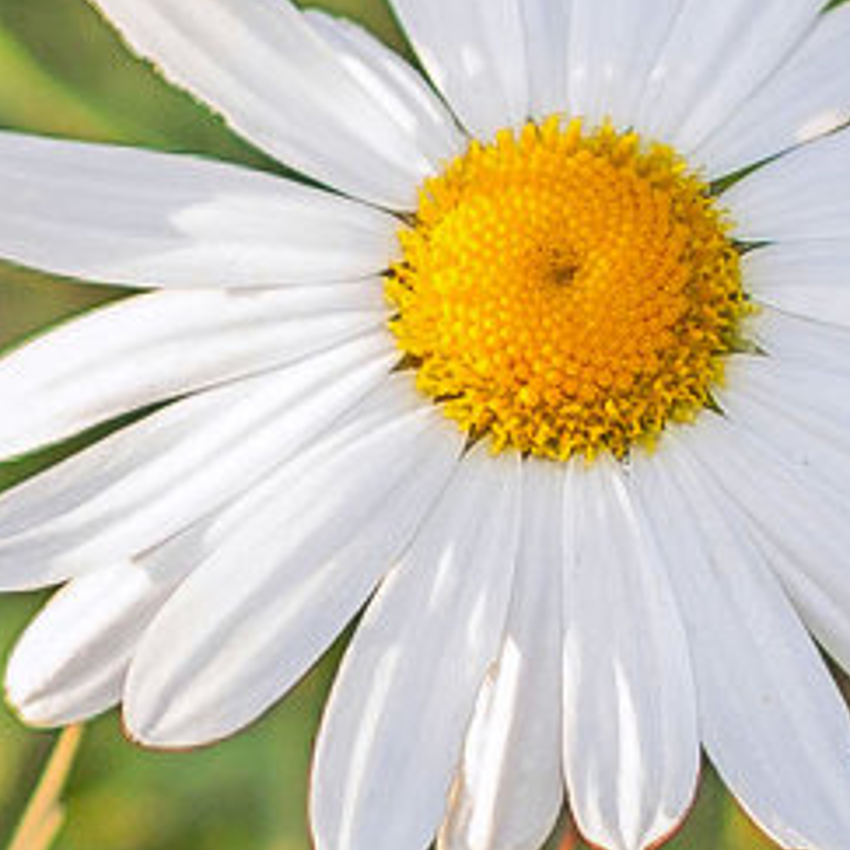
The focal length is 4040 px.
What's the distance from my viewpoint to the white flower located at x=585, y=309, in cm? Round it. 15cm
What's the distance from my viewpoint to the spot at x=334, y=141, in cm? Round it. 15cm
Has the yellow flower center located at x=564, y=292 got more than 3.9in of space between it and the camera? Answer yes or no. Yes
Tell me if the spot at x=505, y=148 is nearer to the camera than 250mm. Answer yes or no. Yes
